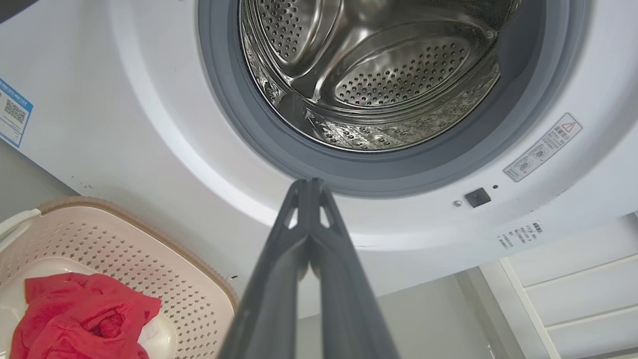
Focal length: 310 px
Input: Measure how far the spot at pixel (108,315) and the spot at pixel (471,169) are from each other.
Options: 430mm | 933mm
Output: 430mm
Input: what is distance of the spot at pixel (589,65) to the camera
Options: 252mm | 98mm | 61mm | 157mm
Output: 252mm
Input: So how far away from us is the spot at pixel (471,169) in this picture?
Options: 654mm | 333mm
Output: 333mm
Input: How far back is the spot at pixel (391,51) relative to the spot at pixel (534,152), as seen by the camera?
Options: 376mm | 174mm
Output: 376mm
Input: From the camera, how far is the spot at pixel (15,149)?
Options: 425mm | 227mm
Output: 425mm
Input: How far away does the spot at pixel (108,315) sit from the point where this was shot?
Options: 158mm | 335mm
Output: 335mm
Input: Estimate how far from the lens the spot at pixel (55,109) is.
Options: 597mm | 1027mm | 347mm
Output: 347mm
